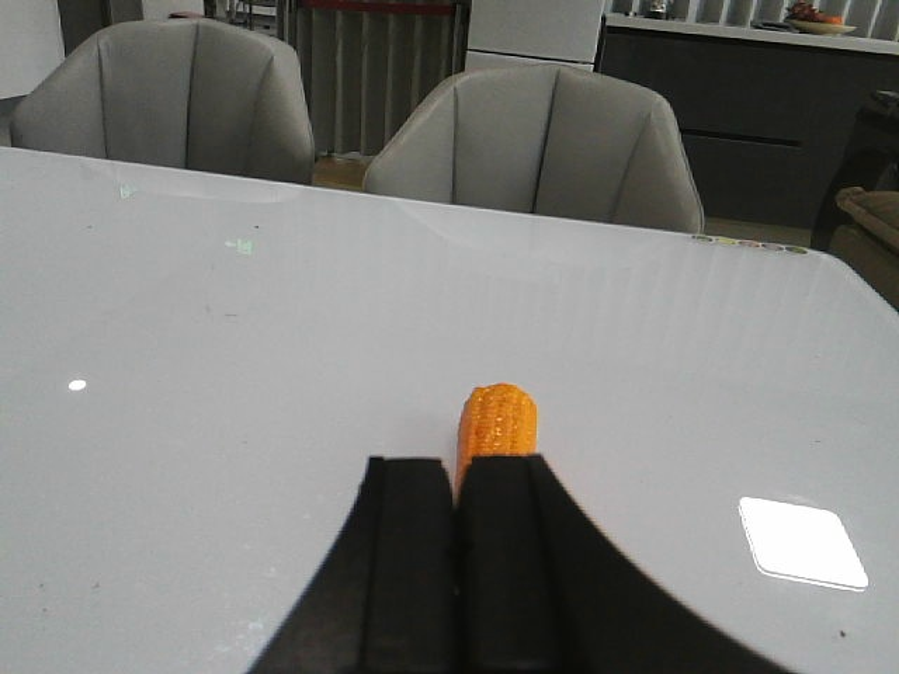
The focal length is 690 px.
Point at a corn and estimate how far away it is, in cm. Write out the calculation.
Location: (497, 424)
Edge pixels: (458, 434), (535, 438)
Size in the image = √((535 − 458)² + (438 − 434)²) = 77 px
Real size ≈ 4.3 cm
Depth = focal length × real size / size in the image = 690 × 4.3 / 77 = 38.5 cm
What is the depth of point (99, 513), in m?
0.354
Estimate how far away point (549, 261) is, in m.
0.742
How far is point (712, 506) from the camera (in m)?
0.402
